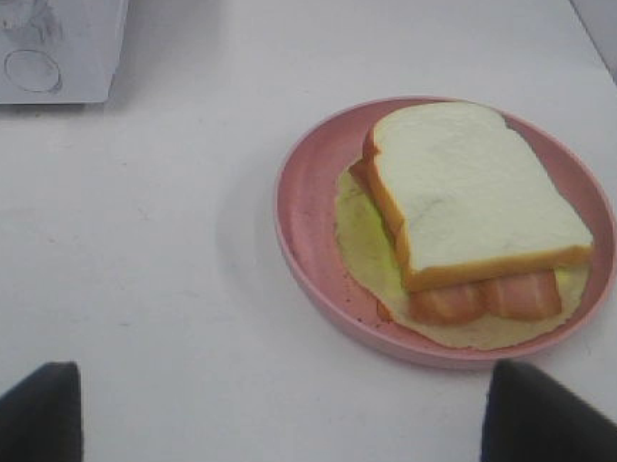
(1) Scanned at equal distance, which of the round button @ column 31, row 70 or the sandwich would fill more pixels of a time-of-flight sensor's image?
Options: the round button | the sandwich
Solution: the sandwich
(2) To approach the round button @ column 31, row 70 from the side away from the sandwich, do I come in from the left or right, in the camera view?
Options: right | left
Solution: left
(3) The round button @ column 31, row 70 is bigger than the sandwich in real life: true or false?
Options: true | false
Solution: false
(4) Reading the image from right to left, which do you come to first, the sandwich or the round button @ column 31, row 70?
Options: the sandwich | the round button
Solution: the sandwich
